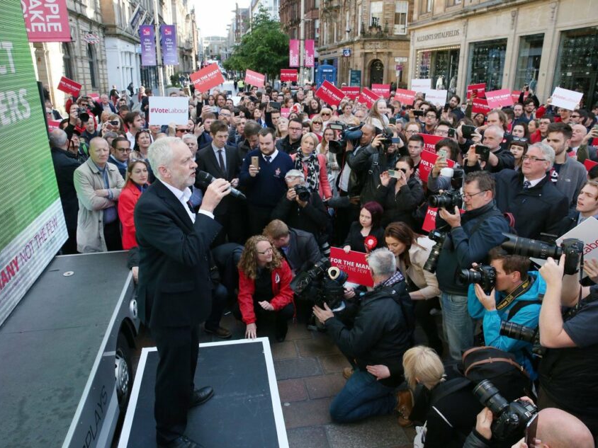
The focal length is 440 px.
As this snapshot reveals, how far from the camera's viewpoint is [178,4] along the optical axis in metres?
74.6

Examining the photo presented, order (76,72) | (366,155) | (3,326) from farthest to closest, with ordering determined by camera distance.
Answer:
1. (76,72)
2. (366,155)
3. (3,326)

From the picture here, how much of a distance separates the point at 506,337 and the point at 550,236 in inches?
32.8

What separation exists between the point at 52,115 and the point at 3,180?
824cm

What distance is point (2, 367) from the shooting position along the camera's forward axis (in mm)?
2828

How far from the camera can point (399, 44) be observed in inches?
1469

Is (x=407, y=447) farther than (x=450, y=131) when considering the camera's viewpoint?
No

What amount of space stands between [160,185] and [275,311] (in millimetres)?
2533

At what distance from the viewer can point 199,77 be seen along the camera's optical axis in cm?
1047

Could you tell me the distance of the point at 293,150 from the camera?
6.69 m

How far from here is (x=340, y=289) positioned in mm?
3911

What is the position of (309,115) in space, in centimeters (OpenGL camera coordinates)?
(28, 300, -1213)

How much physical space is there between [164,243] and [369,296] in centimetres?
186

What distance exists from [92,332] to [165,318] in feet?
3.12

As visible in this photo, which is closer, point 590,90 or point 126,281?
point 126,281

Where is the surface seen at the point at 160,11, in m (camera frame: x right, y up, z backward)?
(-17.31, 26.54, -54.18)

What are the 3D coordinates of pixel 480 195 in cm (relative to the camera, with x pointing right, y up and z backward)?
(153, 24, -372)

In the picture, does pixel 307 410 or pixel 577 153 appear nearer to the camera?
pixel 307 410

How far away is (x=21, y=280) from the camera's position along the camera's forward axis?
138 inches

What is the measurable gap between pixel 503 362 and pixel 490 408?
0.60 m

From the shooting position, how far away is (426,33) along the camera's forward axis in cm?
2610

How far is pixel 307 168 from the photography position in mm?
5958

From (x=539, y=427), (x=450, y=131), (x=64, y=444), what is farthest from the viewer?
(x=450, y=131)
